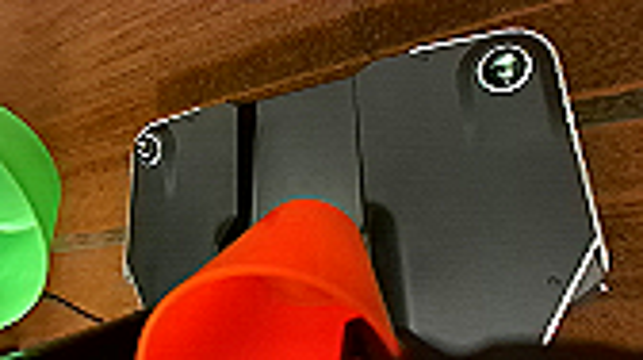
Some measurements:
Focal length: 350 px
I'd like the distance from the camera to the spot at (x=342, y=97).
a: 105 cm b: 52 cm
=> b
what depth is the spot at (x=430, y=82) at
a: 21 cm b: 29 cm c: 42 cm
=> c
Under 250 cm from the camera, the spot at (x=93, y=285)?
a: Yes b: No
=> a
Does the gap between the lens and the spot at (x=66, y=135) exceed 80 cm?
a: No b: Yes
=> b
Kindly provide the distance between the spot at (x=342, y=97) and the spot at (x=430, y=82).
a: 9 cm b: 3 cm c: 5 cm d: 14 cm
=> d
camera-to-spot at (x=101, y=162) minus camera-to-spot at (x=507, y=59)?
a: 54 cm b: 30 cm c: 98 cm
=> a
Report the depth value at the spot at (x=128, y=74).
a: 87 cm b: 323 cm c: 208 cm d: 134 cm
=> a
